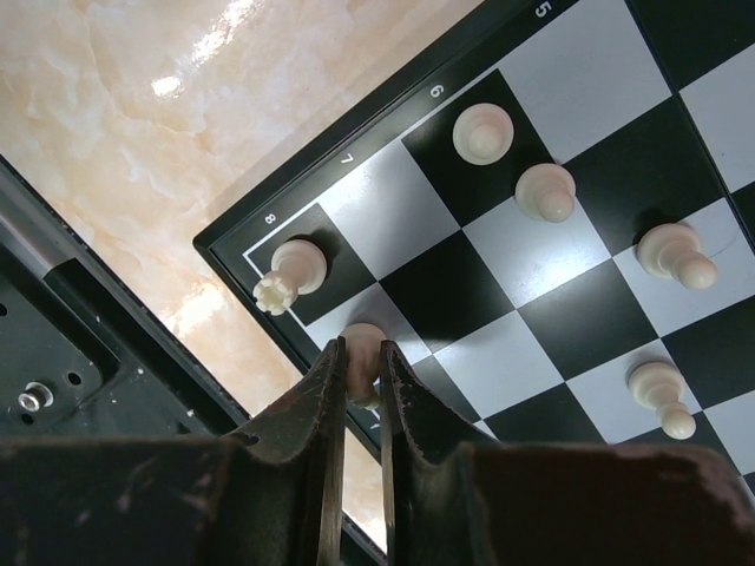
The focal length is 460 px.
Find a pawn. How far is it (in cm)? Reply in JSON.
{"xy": [669, 252], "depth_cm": 12.1}
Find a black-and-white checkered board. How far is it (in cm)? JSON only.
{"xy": [523, 317], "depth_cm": 14.7}
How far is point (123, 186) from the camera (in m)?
0.170
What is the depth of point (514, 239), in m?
0.138
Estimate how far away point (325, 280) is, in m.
0.153
